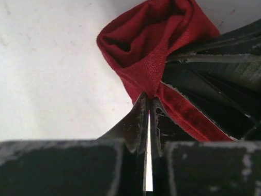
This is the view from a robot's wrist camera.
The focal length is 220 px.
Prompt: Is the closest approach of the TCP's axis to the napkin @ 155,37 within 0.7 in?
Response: No.

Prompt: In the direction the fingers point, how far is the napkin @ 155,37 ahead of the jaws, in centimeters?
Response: 2.9 cm.

